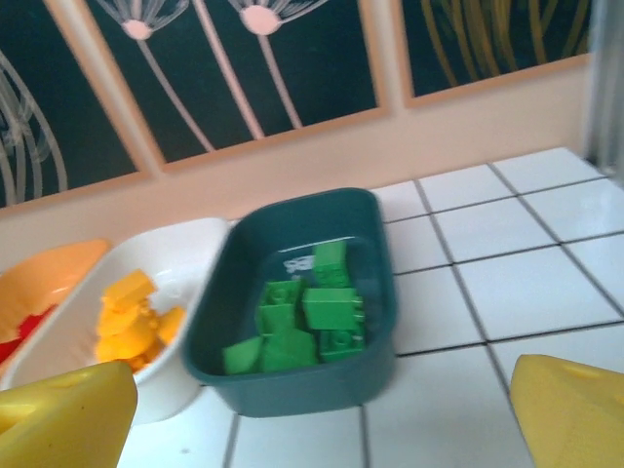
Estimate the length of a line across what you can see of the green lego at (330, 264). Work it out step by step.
Physical size ≈ 3.3 cm
Edge pixels: (313, 267), (345, 263)
Size in the image = √((345 - 313)² + (267 - 263)²) = 32 px
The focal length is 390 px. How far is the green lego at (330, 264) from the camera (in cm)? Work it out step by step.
Depth = focal length · physical size / size in the image = 390 · 3.3 / 32 = 40.2 cm
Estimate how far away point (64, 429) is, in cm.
6.9
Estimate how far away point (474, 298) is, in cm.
33.4
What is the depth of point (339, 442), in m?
0.26
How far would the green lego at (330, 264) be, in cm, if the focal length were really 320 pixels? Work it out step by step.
Depth = focal length · physical size / size in the image = 320 · 3.3 / 32 = 33.0 cm
